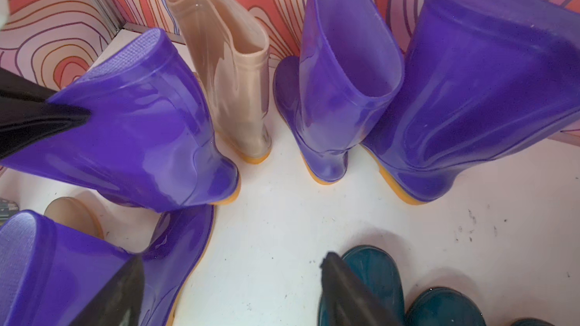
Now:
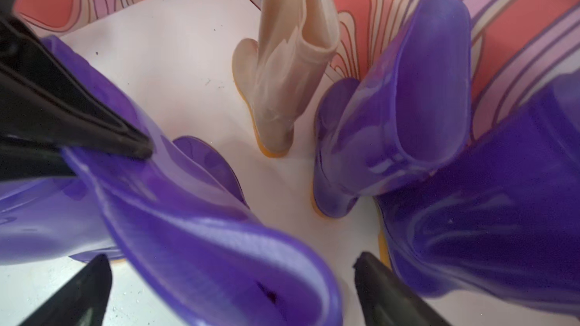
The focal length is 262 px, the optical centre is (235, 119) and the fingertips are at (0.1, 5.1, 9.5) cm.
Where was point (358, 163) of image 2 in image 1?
[334, 123]
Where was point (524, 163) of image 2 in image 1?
[447, 50]
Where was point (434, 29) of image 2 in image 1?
out of view
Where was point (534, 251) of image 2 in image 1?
[492, 109]
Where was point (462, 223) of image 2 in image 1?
[435, 120]
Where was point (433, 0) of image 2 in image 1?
out of view
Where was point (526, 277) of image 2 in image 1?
[497, 132]
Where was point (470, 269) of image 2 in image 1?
[458, 152]
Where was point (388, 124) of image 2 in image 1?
[341, 79]
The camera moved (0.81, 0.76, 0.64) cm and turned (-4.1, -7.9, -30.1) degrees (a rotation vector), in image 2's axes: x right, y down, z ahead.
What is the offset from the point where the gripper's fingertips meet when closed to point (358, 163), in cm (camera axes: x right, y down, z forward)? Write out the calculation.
In image 1: (334, 123)
Lens distortion: small
Corrected for the turn = (334, 123) rotated by (4.1, 7.9, 30.1) degrees = (364, 166)
Parallax in x = 364 - 358 = 6 px, too small to triangulate
Depth ≈ 24.1 cm
Right of the camera ≈ 11.4 cm
Down from the camera ≈ 3.8 cm
Offset = (right, down, depth) - fingertips = (11.4, 3.8, 24.1) - (0.1, 5.1, 9.5) = (11.3, -1.3, 14.6) cm
Would the fingertips close on that exact spot? no
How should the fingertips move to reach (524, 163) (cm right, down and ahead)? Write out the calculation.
In image 1: (447, 50)
Lens distortion: small
Corrected for the turn = (447, 50) rotated by (4.1, 7.9, 30.1) degrees = (528, 164)
Parallax in x = 528 - 524 = 4 px, too small to triangulate
Depth ≈ 19.5 cm
Right of the camera ≈ 21.7 cm
Down from the camera ≈ 3.1 cm
Offset = (right, down, depth) - fingertips = (21.7, 3.1, 19.5) - (0.1, 5.1, 9.5) = (21.6, -2.0, 10.0) cm
Would the fingertips close on that exact spot? no
